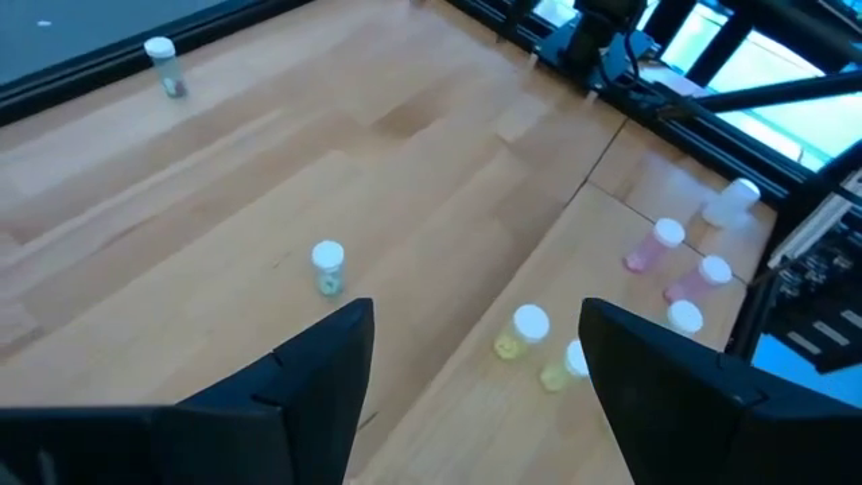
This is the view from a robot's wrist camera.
A gripper heading camera-left to come level with the small white-capped bottle @ (327, 253) halts here. Which error is this, overshot or stopped short?
stopped short
Sweeping across the image from its left edge, which of the small medicine bottle @ (525, 332) or the small white-capped bottle @ (327, 253) would the gripper draw level with first?
the small white-capped bottle
